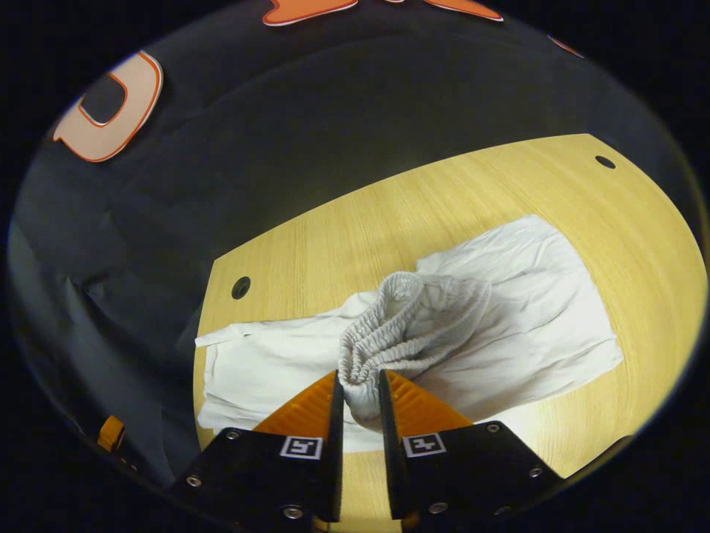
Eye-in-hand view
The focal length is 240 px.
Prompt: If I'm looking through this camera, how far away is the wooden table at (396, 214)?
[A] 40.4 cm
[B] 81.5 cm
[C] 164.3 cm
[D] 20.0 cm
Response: A

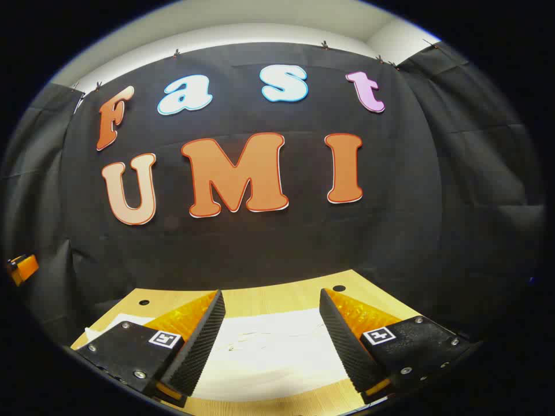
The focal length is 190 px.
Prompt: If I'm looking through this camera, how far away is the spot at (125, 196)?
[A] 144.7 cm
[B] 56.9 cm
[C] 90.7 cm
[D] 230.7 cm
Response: B

